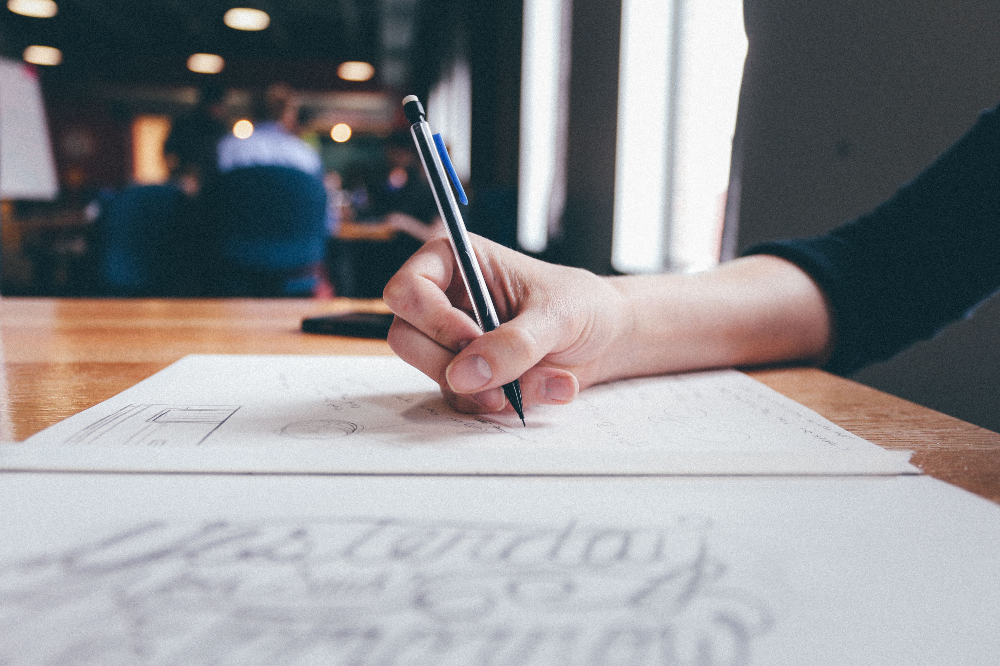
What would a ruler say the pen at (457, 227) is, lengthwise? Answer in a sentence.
In the real world, the longest dimension of the pen at (457, 227) is about 5.4 inches.

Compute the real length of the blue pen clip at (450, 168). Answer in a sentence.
End to end, the blue pen clip at (450, 168) spans about 1.3 inches.

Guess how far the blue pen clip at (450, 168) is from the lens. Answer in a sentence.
Relative to the camera, the blue pen clip at (450, 168) sits at a depth of 12.7 inches.

